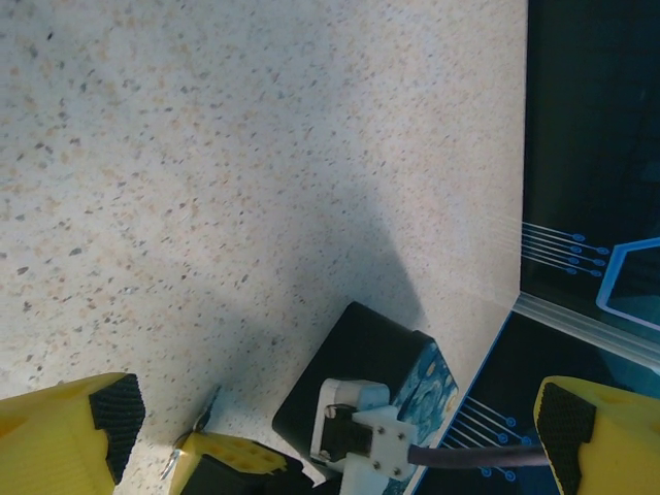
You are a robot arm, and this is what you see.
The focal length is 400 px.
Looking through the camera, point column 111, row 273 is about 17.7 cm away.
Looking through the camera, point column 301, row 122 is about 23.2 cm away.
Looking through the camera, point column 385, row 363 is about 30.0 cm away.
